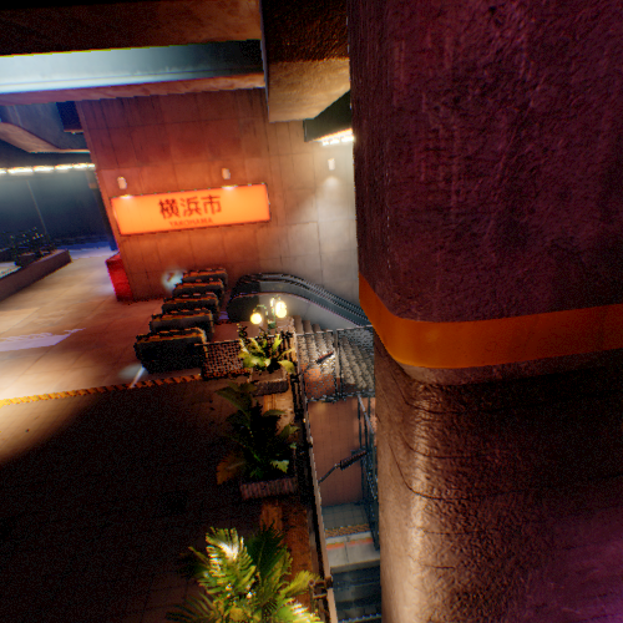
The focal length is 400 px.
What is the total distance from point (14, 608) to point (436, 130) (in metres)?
8.41

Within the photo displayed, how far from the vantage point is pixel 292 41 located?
4346 millimetres

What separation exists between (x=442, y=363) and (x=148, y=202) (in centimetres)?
1821

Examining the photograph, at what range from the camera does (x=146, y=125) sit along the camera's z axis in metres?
17.2

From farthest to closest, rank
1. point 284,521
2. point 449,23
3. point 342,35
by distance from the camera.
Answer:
point 284,521 > point 342,35 > point 449,23

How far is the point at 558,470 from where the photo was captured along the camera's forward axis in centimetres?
292

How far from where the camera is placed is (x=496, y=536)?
3124 millimetres

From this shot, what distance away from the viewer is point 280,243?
63.7 ft

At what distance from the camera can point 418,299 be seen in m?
2.36

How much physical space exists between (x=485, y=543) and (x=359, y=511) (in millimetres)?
12318

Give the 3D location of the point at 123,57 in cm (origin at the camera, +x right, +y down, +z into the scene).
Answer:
(-434, -586, 991)

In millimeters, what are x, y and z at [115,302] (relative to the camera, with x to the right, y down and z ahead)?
(-9510, -372, 19860)

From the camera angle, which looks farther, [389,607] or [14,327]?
[14,327]

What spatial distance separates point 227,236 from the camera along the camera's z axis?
19077 mm

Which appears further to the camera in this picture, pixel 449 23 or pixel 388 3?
pixel 388 3

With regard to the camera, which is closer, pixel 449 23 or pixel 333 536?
pixel 449 23

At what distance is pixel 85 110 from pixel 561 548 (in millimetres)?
20269

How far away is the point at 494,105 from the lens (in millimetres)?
1942

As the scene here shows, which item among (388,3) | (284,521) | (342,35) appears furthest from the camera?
(284,521)

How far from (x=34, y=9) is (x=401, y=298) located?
5797 millimetres

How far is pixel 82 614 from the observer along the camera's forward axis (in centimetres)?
570

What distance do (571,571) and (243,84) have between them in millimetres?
12252

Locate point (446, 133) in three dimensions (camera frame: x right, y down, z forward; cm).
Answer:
(67, -87, 201)
